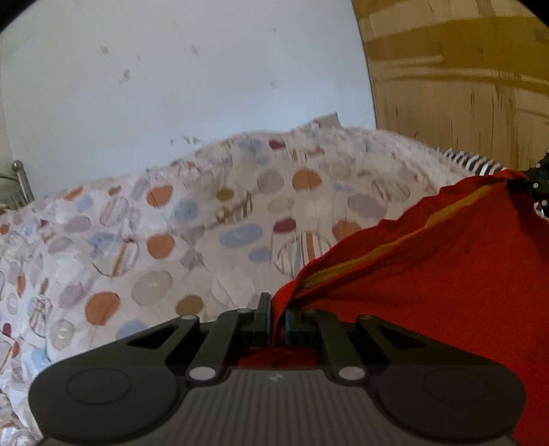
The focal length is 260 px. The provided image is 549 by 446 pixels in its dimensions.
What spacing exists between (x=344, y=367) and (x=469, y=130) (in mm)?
1150

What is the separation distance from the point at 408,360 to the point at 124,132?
1.513 m

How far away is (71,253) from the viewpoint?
0.350 meters

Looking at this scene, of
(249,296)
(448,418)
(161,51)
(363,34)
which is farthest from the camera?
(363,34)

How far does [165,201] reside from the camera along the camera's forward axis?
0.456m

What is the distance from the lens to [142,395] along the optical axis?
0.046m

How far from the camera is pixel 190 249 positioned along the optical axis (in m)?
0.396

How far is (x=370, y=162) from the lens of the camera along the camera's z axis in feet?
1.784

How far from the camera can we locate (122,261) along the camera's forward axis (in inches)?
14.25

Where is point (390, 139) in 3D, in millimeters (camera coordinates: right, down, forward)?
(317, -276, 628)

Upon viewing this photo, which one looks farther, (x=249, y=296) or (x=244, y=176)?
(x=244, y=176)

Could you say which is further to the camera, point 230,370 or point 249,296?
point 249,296

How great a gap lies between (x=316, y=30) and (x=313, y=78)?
327mm

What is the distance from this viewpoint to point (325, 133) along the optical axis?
70.4 cm

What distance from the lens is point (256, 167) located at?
53.0 centimetres

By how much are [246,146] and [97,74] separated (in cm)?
119.9

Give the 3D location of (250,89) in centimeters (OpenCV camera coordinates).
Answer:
(-14.8, -80.0, 120.2)

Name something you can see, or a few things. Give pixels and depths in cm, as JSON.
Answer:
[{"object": "brown wooden wardrobe", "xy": [463, 85], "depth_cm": 68.3}, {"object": "white wall", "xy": [171, 85], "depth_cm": 108.7}]
